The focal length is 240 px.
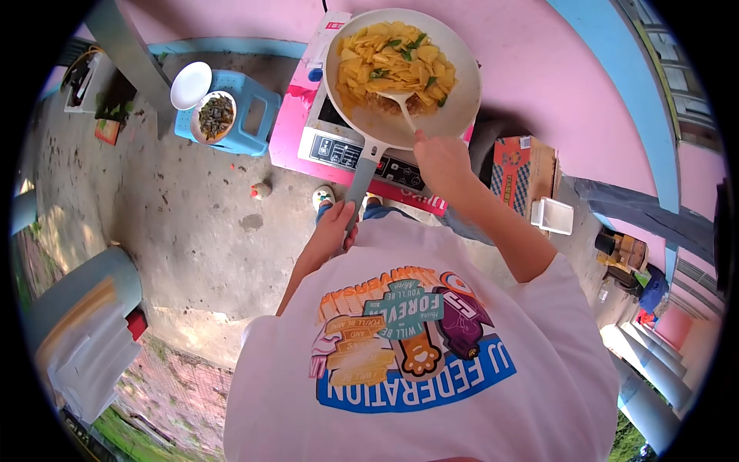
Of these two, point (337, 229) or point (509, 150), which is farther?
point (509, 150)

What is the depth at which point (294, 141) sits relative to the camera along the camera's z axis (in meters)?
0.57

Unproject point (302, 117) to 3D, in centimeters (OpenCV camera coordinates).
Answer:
(-18.1, -31.2, 54.1)

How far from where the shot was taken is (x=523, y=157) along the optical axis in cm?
76.8

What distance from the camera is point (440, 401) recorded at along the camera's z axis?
15.4 centimetres

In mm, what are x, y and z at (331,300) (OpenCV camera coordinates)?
(-48, 74, 274)

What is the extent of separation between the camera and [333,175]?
1.965 feet

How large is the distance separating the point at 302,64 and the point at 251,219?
1021 millimetres

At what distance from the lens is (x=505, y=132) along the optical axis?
93.6 cm

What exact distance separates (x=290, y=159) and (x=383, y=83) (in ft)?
1.04

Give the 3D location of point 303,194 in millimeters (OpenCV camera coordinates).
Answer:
(-391, -248, 1296)

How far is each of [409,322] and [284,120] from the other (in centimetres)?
56.6

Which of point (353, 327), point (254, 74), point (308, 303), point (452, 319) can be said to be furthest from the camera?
point (254, 74)

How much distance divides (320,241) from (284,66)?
123.9 cm

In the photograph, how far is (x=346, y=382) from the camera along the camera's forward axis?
0.18m

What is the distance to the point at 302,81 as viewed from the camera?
0.51m

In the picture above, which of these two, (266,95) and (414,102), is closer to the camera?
(414,102)

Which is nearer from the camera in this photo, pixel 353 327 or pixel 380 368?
pixel 380 368

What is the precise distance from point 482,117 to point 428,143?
830 mm

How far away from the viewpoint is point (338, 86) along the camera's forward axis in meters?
0.41

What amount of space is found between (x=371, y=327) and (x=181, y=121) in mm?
1003

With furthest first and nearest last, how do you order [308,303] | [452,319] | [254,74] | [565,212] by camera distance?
1. [254,74]
2. [565,212]
3. [308,303]
4. [452,319]

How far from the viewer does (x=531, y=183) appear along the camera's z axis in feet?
2.47
